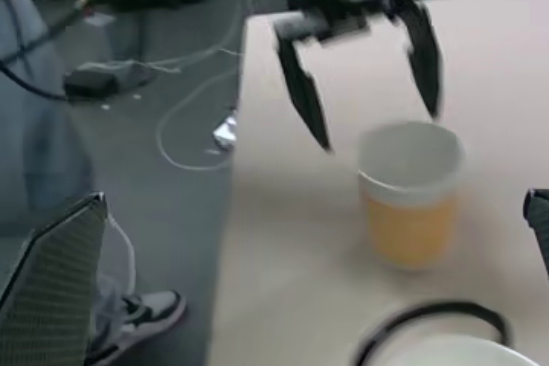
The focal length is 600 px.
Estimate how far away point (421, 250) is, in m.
0.397
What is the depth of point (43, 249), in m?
0.077
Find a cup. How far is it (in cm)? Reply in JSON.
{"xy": [410, 162], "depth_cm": 40.4}
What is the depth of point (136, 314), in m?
1.218
